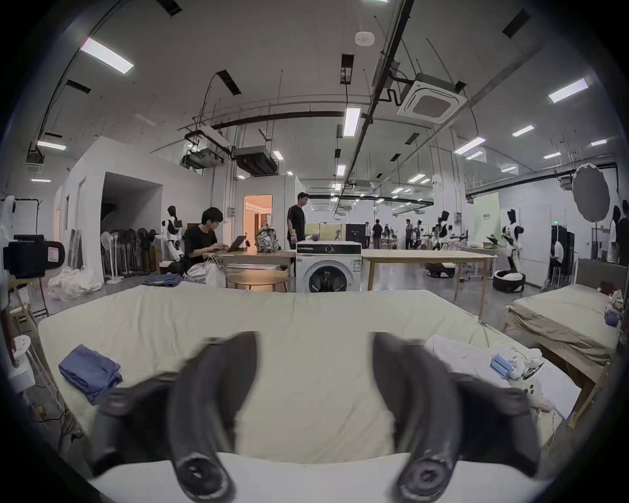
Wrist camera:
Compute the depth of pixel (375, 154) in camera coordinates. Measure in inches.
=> 315.8 in
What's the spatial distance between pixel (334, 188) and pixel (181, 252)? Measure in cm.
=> 701.6 cm
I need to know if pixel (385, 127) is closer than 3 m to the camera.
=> no
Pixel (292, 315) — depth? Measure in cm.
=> 80.0 cm
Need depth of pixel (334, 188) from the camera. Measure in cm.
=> 846.3 cm
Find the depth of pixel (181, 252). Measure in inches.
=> 135.7 in
